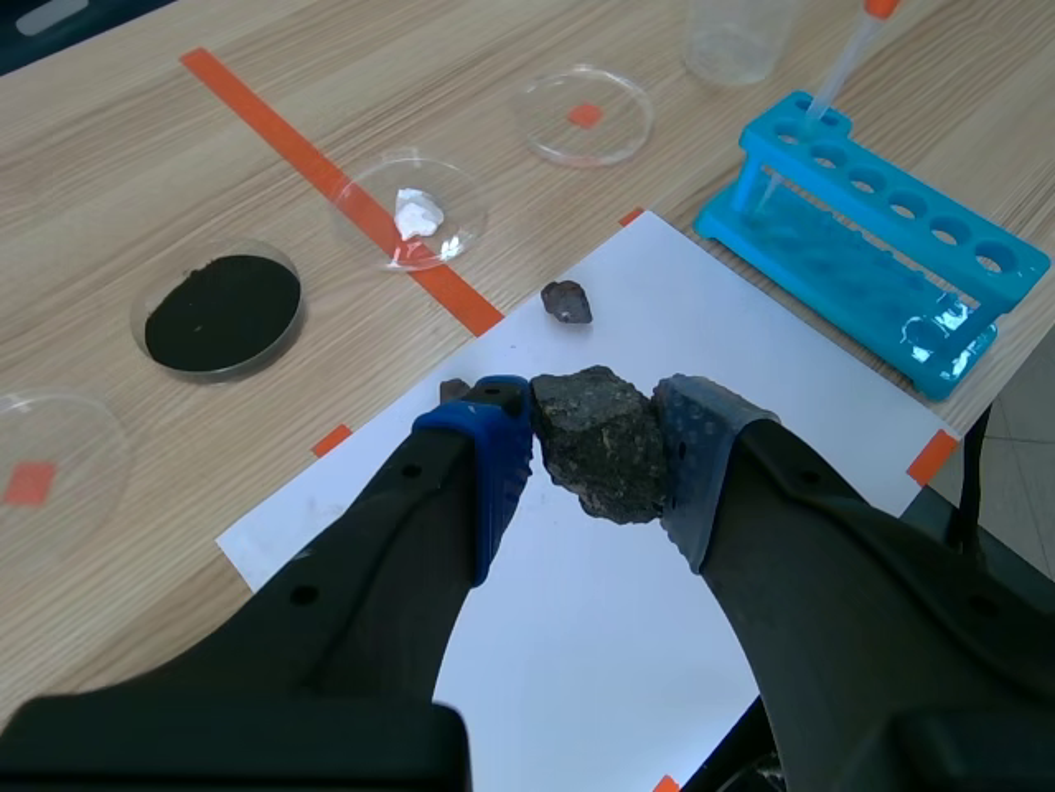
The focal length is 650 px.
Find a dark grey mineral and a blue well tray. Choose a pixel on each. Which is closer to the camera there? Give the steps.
Dark grey mineral: at (595, 424), depth: about 14.4 cm
Blue well tray: at (881, 271), depth: about 35.5 cm
Compare the depths: 14.4 < 35.5
Closer: dark grey mineral
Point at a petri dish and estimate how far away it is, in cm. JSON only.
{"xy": [584, 116], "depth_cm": 43.2}
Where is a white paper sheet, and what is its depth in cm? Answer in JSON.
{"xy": [595, 675], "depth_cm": 26.7}
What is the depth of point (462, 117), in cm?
42.8
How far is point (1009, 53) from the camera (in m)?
0.478
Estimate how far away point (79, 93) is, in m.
0.430
